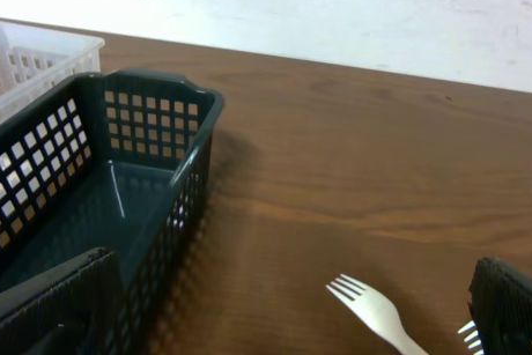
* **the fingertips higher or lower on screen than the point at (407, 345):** higher
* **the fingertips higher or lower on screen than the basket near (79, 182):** lower
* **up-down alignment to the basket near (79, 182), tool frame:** down 89 mm
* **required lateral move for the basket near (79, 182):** left
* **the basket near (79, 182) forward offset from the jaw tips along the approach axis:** 202 mm
